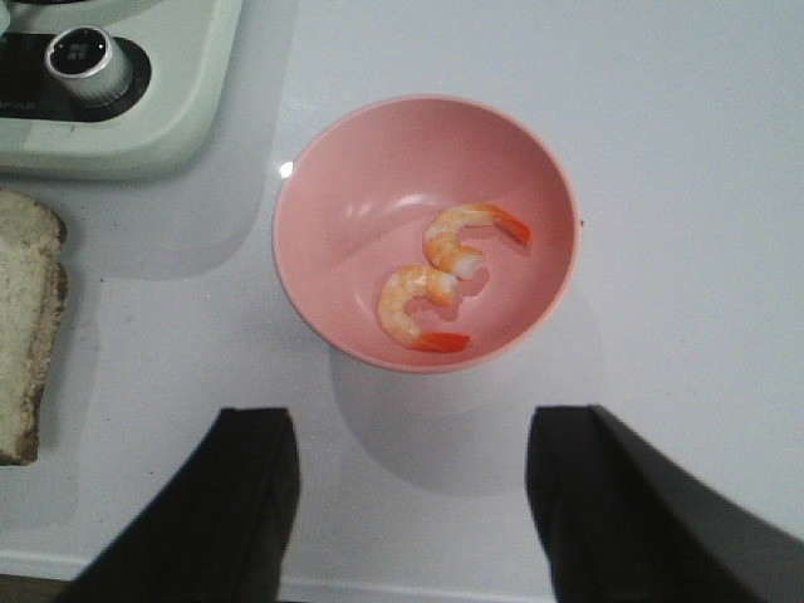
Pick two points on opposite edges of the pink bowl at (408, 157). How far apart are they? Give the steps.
Real size: about 13.4 cm
Edge pixels: (273, 234), (577, 234)
Size in the image = 577 - 273 = 304 px
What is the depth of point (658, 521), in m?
0.08
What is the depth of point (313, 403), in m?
0.31
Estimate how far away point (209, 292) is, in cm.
33.5
